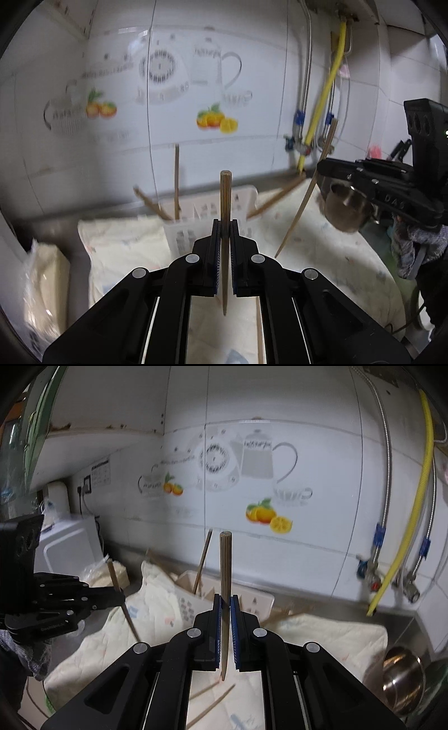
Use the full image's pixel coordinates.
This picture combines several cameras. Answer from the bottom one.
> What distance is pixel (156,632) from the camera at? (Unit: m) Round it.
0.38 m, roughly.
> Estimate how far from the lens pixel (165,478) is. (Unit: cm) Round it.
40 cm or so.
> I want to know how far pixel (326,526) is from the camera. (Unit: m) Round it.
The depth is 0.30 m.
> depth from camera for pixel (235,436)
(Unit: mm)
It's roughly 293 mm from the lens.
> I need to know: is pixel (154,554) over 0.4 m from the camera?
Yes.
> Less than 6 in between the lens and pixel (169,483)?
No.
